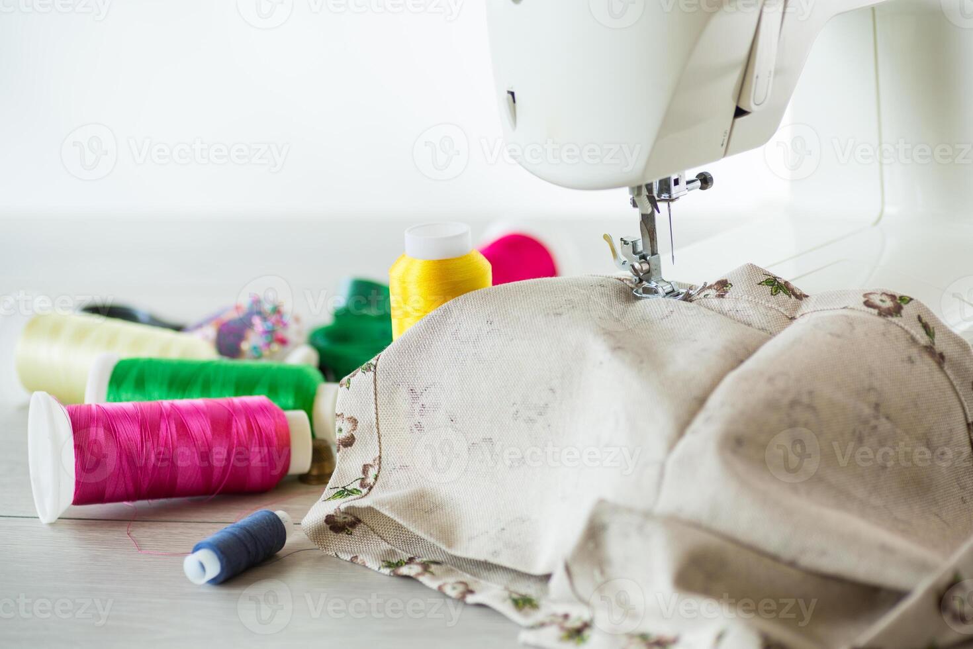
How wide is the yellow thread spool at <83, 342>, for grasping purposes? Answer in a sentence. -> Measured across, the yellow thread spool at <83, 342> comes to 3.4 centimetres.
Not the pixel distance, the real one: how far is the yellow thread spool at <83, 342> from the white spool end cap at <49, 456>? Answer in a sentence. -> A straight line from the yellow thread spool at <83, 342> to the white spool end cap at <49, 456> would be 12.3 centimetres long.
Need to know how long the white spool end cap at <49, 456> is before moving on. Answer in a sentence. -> Based on the photo, the length of the white spool end cap at <49, 456> is estimated at 4.0 centimetres.
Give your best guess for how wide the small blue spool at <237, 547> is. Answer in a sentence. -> From the image, the width of the small blue spool at <237, 547> is estimated at 1.4 centimetres.
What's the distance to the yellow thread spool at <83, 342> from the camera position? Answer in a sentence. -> The depth at the yellow thread spool at <83, 342> is 59.3 centimetres.
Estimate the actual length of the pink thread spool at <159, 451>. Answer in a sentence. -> The true length of the pink thread spool at <159, 451>, not its pixel size, is 9.0 centimetres.
